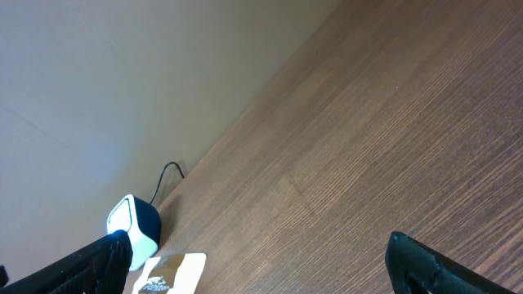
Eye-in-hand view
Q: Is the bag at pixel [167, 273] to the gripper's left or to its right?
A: The answer is left.
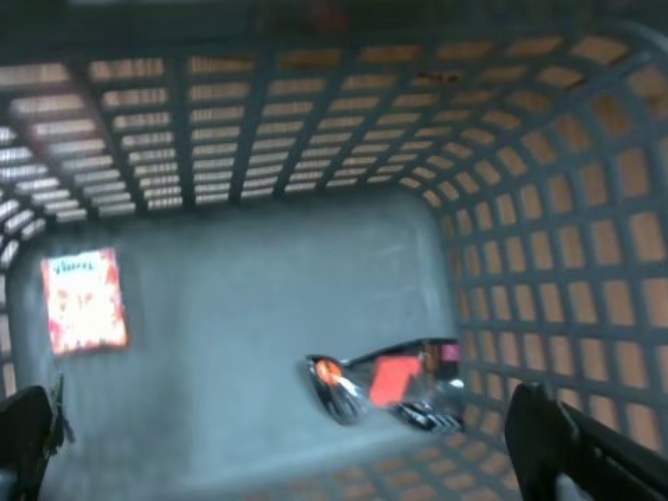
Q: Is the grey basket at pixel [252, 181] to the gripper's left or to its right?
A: The answer is left.
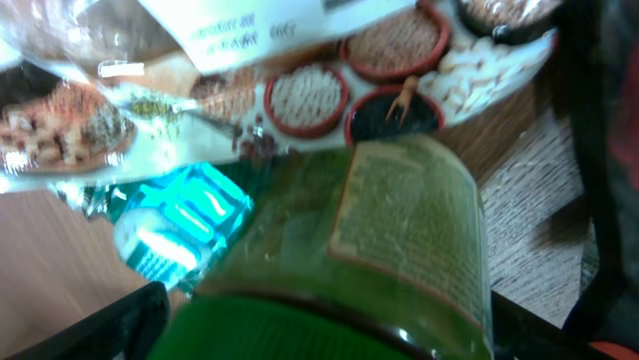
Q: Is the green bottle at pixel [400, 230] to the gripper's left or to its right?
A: The answer is right.
